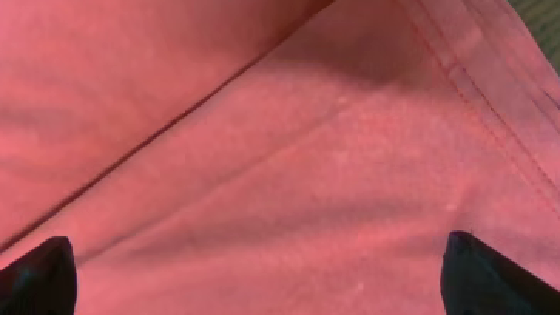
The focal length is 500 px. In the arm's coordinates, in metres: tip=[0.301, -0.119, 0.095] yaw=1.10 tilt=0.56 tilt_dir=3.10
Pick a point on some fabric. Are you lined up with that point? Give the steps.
Fabric: pixel (188, 64)
Where the gripper would land: (323, 201)
Gap right in the image ≈ -0.058 m
Gap up in the image ≈ 0.056 m
Image right, in the arm's axes = (cos(yaw), sin(yaw)) = (cos(1.10), sin(1.10)) = (0.454, 0.891)
Image up, in the arm's axes = (-sin(yaw), cos(yaw)) = (-0.891, 0.454)
Move = gap right × image right + gap up × image up = -0.058 × (0.454, 0.891) + 0.056 × (-0.891, 0.454) = (-0.076, -0.026) m
New position = tip + move = (0.301, -0.119) + (-0.076, -0.026) = (0.225, -0.145) m
Length of the move = √((-0.076)² + (-0.026)²) = 0.080 m
Lined up (within 0.02 m)? 0.080 ≥ 0.02, so no
